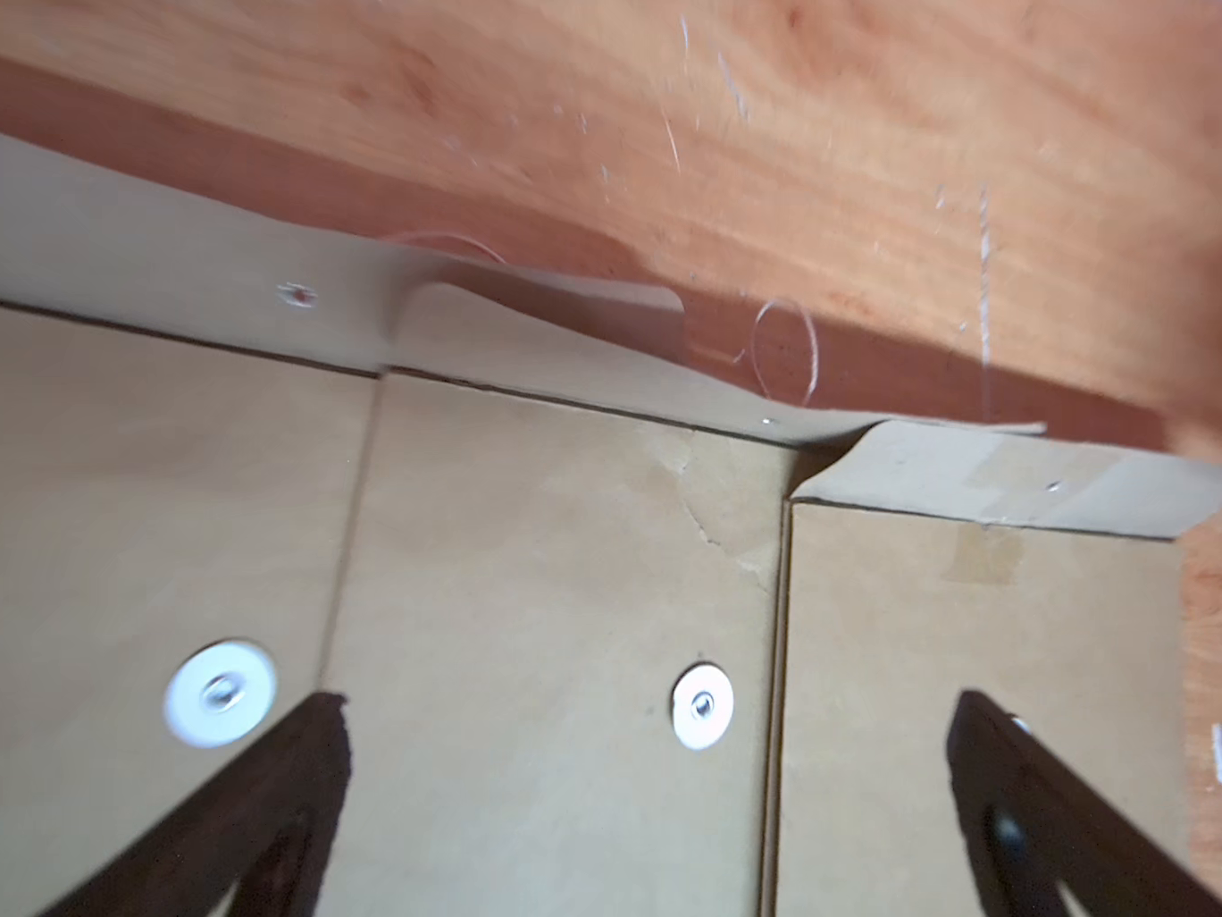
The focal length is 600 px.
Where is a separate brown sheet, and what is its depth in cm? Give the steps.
Pixel: (570, 542)
Opposite edges: (331, 650), (768, 684)
Span in the image = sqrt((768 - 331)^2 + (684 - 650)^2) = 438 px
Real span ≈ 14.8 cm
Depth = focal length * real span / span in the image = 600 * 14.8 / 438 = 20.3 cm
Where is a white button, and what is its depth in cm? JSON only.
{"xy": [700, 691], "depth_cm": 21.1}
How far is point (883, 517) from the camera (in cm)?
24.6
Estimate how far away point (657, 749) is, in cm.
20.3
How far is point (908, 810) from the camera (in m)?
0.236
